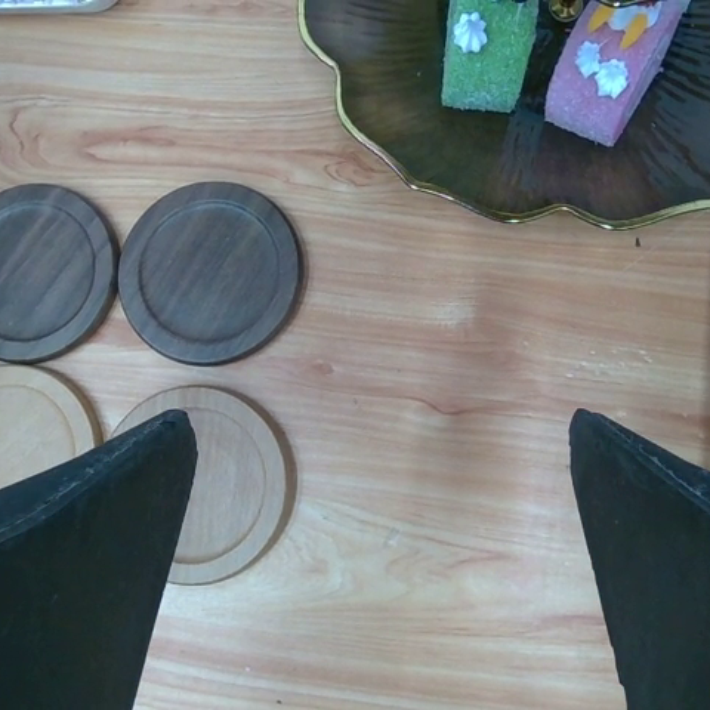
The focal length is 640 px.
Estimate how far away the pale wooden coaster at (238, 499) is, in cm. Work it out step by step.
Actual size ≈ 8.7 cm
Edges: (179, 387), (245, 566)
Size in pixels = sqrt((245 - 179)^2 + (566 - 387)^2) = 191 px
Distance = focal length * actual size / size in pixels = 640 * 8.7 / 191 = 29.2 cm
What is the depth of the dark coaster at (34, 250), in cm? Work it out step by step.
Actual size ≈ 8.9 cm
Edges: (20, 363), (38, 185)
Size in pixels = sqrt((38 - 20)^2 + (363 - 185)^2) = 179 px
Distance = focal length * actual size / size in pixels = 640 * 8.9 / 179 = 31.8 cm
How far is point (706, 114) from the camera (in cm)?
28.3
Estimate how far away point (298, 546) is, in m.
0.288
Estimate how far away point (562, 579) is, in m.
0.278
